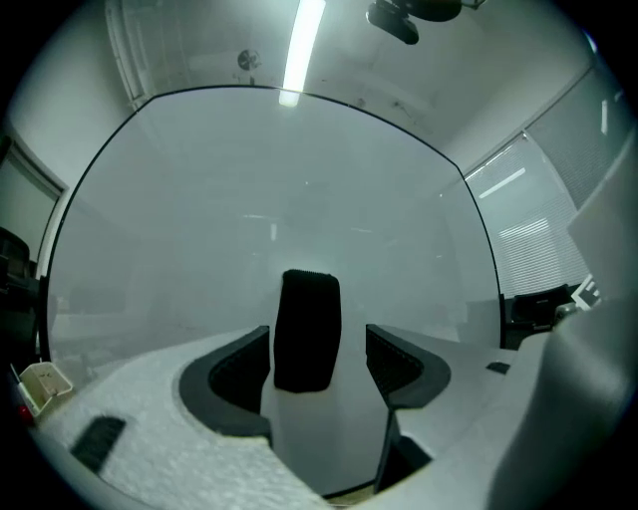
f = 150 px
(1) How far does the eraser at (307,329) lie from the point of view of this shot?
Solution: Depth: 4.7 in.
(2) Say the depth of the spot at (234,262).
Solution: Estimated at 5.5 in.
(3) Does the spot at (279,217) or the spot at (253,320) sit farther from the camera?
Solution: It would be the spot at (279,217).
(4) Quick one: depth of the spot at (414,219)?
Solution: Somewhere near 9.3 in.
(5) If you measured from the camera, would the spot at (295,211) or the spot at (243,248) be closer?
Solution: The spot at (243,248) is nearer.
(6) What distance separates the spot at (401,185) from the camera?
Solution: I'd estimate 10.0 in.
